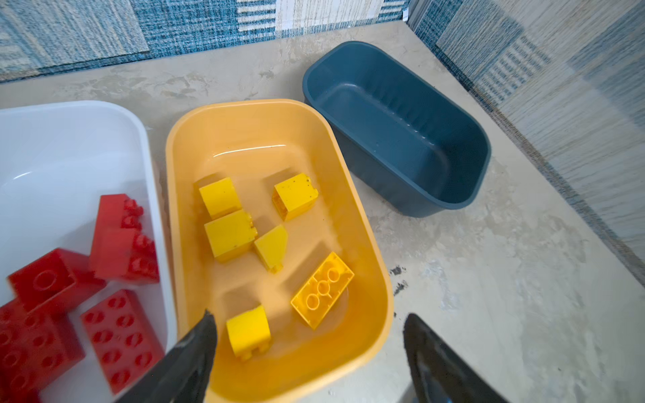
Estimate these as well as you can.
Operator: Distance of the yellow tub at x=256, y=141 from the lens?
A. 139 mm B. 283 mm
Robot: B
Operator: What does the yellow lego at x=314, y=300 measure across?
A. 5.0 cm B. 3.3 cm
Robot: B
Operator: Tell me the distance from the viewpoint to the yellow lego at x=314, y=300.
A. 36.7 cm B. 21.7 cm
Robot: B
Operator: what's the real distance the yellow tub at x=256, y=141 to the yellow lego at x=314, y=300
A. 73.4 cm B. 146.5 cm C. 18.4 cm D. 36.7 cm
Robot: C
